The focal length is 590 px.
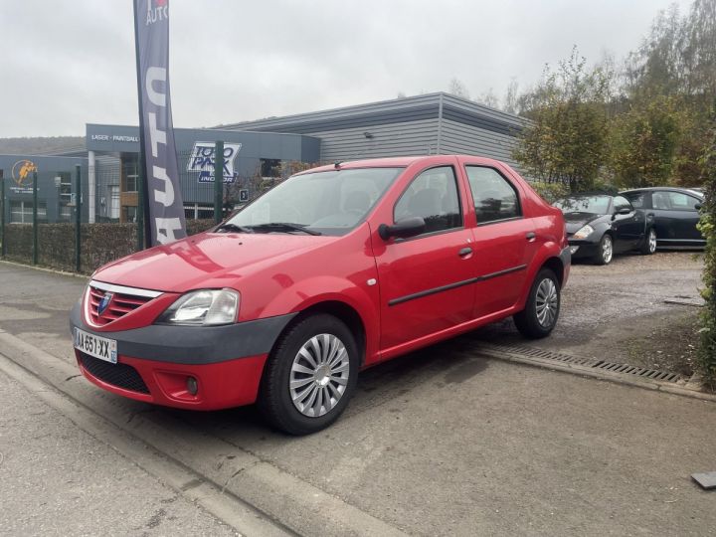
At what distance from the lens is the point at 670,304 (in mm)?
6844

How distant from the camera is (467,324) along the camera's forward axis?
466 centimetres

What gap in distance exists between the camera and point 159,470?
10.6 feet

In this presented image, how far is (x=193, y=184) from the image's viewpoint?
10.3 metres

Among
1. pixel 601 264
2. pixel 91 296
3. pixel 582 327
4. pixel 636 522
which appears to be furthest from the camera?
pixel 601 264

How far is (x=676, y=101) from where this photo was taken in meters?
18.3

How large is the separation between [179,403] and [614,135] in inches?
611

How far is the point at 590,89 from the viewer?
15.2 metres

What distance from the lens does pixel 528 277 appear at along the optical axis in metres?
5.21

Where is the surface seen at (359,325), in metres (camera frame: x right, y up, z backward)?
(0.01, -0.37, -3.79)

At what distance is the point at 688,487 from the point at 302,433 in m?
2.03

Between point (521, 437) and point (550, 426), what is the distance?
254 millimetres

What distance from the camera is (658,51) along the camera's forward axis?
134 feet

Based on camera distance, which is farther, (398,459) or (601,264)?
(601,264)

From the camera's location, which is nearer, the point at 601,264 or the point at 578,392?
the point at 578,392

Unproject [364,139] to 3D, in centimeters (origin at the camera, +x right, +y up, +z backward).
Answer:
(35, 695, -3194)

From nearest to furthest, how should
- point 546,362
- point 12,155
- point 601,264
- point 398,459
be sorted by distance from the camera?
1. point 398,459
2. point 546,362
3. point 601,264
4. point 12,155

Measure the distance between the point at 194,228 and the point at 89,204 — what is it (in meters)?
3.92

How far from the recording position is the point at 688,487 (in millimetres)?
2879

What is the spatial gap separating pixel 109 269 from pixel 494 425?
2.64 metres

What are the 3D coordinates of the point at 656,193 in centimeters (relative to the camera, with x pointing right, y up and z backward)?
(638, 160, -1265)

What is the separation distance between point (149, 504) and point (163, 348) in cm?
77
